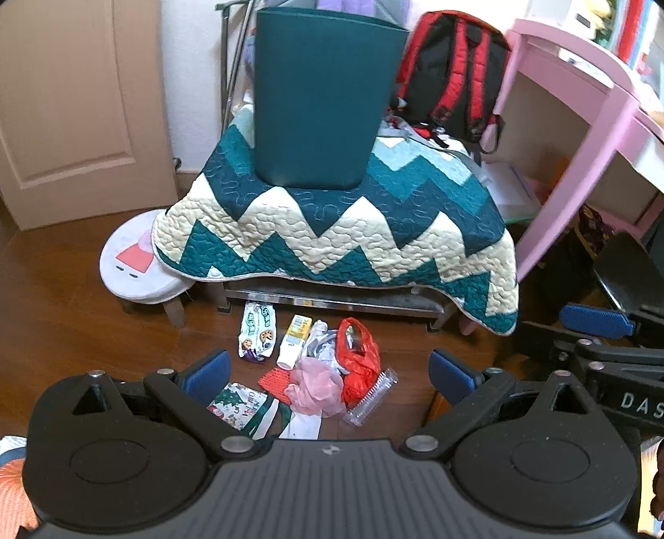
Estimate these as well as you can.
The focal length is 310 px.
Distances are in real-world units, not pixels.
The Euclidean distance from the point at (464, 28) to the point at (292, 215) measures 0.65 m.
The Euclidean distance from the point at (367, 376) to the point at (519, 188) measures 0.74 m.
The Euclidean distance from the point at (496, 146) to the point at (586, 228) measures 0.45 m.
